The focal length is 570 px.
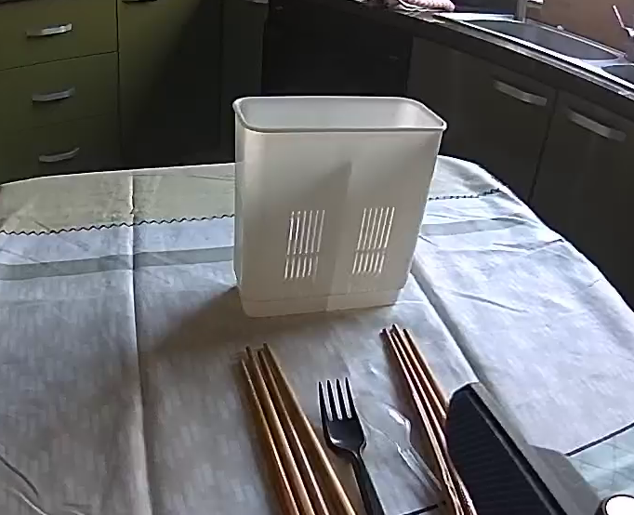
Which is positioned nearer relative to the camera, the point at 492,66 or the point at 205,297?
the point at 205,297

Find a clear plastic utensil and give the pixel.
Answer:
[407, 442]

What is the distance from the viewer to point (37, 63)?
157.9 centimetres

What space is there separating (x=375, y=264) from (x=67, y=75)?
63.03 inches

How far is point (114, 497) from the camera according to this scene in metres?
0.295

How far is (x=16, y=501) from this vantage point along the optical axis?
276 mm

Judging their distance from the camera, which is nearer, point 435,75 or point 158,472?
point 158,472

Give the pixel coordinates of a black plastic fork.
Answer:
[365,479]

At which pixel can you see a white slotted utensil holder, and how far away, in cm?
(337, 204), 40.1 cm

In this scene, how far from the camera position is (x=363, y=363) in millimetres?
418

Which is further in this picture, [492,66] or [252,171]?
[492,66]

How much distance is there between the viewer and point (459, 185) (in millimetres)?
687

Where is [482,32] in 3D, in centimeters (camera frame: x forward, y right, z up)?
(118.9, 39.2, 49.6)

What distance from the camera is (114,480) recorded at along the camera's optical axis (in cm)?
30.4

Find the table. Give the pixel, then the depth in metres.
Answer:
(72,367), 0.374 metres

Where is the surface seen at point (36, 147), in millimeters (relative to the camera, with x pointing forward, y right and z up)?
(1730, -931, 371)

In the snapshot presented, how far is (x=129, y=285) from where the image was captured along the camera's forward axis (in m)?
0.456

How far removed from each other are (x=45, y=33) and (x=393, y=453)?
169.5 centimetres

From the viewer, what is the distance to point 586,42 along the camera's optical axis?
132.8cm

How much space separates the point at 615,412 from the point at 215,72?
1893 mm

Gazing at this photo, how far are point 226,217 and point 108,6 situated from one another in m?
1.423
